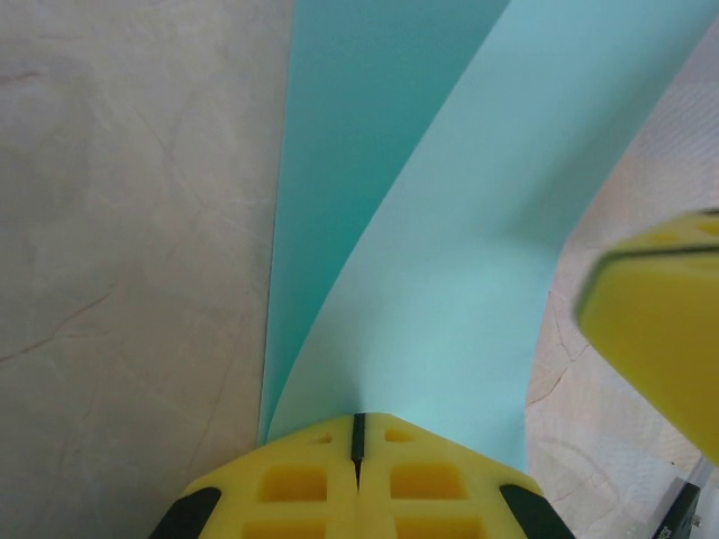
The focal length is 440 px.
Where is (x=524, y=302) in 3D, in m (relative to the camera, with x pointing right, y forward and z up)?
(0.045, 0.116, -0.008)

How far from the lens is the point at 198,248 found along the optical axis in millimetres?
58

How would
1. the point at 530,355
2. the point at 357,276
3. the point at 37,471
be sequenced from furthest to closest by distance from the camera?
the point at 530,355 > the point at 357,276 > the point at 37,471

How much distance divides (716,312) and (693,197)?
0.570 ft

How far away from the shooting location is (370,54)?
0.218 feet

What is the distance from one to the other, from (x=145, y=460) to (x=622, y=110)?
148 mm

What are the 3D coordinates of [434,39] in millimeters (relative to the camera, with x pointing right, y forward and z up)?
(14, 74, 39)

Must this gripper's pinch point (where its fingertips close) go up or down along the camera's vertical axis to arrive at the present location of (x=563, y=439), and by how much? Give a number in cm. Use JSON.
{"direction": "down", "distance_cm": 2.7}

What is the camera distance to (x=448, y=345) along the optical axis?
3.86 inches

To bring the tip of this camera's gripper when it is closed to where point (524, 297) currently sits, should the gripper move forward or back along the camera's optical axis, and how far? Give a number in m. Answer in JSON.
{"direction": "forward", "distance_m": 0.022}

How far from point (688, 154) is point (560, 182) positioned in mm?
108

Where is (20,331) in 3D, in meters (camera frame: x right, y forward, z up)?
(-0.036, 0.048, -0.007)

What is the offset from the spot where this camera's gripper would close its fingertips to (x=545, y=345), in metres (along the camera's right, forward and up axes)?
(0.057, 0.039, 0.013)

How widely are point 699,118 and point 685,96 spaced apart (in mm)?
25

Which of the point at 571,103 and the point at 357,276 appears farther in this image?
the point at 571,103

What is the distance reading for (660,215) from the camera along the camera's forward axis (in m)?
0.174

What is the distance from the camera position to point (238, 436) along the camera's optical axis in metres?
0.069

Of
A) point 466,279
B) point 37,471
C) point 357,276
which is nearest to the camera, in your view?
point 37,471

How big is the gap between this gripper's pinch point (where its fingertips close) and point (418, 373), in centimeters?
1.9

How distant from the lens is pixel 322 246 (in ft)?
0.229

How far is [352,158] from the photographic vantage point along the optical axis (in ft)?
0.227

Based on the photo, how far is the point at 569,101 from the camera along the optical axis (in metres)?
0.107

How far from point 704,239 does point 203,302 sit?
3.43 inches

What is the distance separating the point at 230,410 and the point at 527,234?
3.17 inches

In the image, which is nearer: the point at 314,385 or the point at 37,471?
the point at 37,471

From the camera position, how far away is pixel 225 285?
0.062m

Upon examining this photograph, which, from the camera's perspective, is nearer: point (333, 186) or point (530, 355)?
point (333, 186)
